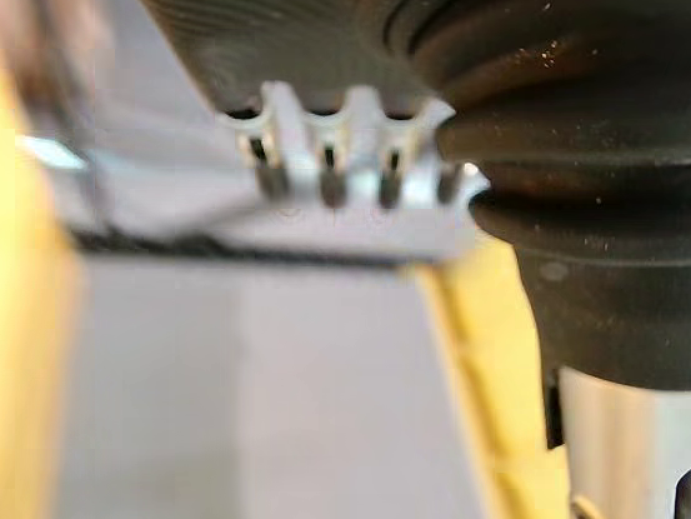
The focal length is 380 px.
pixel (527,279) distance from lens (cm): 10.1
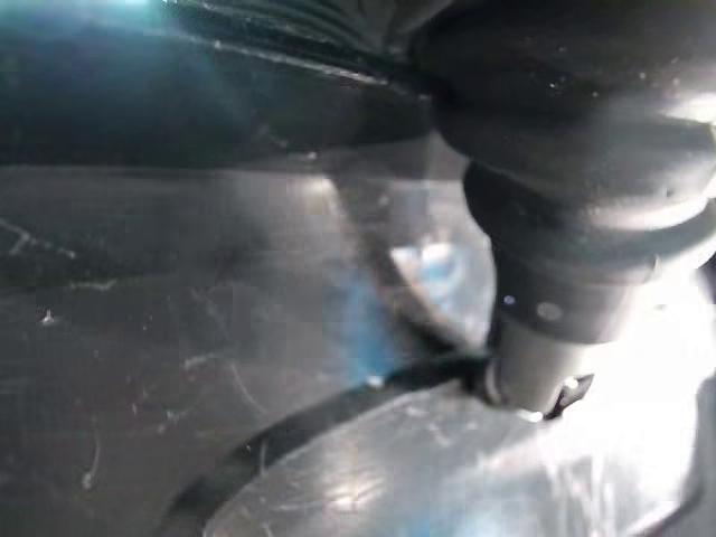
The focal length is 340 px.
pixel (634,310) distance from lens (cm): 8.9
